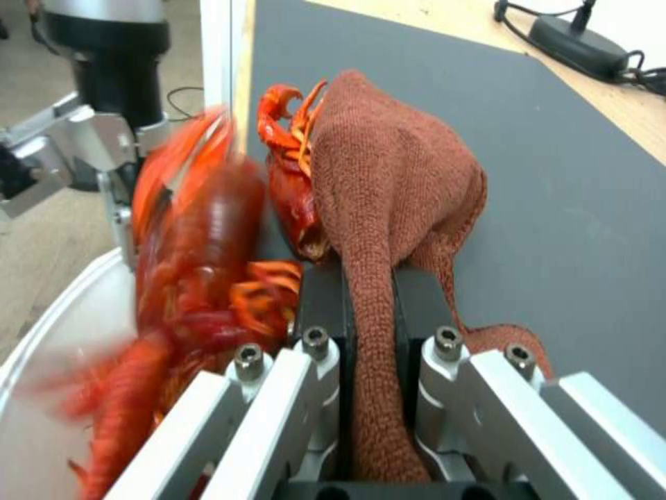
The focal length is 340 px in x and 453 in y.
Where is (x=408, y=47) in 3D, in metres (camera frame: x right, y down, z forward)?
(0.085, -0.174, 0.383)

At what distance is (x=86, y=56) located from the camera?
204 millimetres

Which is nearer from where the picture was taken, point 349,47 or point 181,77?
point 349,47

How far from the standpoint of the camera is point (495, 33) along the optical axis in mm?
523

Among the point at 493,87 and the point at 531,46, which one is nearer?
the point at 493,87

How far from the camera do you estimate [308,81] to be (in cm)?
27.6

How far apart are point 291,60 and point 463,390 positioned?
27.2 cm

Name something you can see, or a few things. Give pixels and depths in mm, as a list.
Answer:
- towel (388, 209): 121 mm

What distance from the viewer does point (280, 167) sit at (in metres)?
0.153

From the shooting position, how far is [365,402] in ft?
0.305

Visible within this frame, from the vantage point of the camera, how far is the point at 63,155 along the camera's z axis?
0.699ft

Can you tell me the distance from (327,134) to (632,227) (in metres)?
0.250

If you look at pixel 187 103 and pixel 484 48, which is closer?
pixel 484 48

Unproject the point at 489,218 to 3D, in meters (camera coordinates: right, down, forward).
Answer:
(0.097, -0.016, 0.211)

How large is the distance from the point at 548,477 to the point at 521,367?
0.074 feet

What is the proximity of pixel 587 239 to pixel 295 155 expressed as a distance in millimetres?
200

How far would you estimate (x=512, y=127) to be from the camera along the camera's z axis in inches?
12.14

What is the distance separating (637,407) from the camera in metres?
0.147
